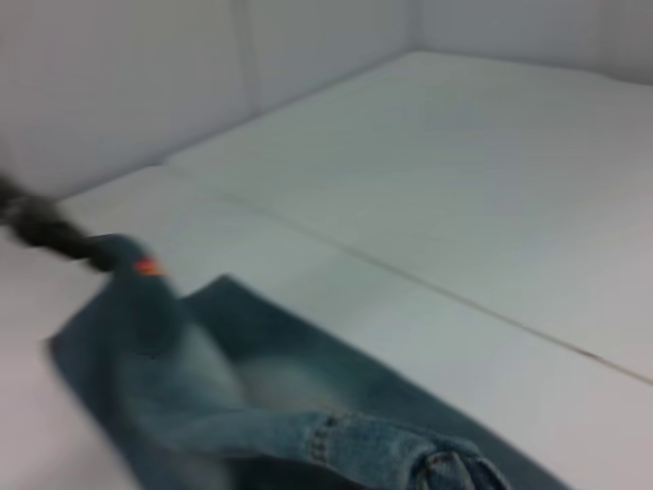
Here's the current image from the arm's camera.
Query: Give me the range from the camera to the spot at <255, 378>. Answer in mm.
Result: Looks like 502mm.
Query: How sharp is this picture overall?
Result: Most of it is blurry, with only a little clearer detail near the bottom edge.
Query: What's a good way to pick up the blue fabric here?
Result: Pinch an edge and lift gently.
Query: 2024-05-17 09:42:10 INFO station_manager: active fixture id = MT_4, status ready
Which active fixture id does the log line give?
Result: The active fixture id is MT_4.
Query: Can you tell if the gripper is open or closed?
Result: No, too little of the gripper is clearly visible to tell whether it is open or closed.
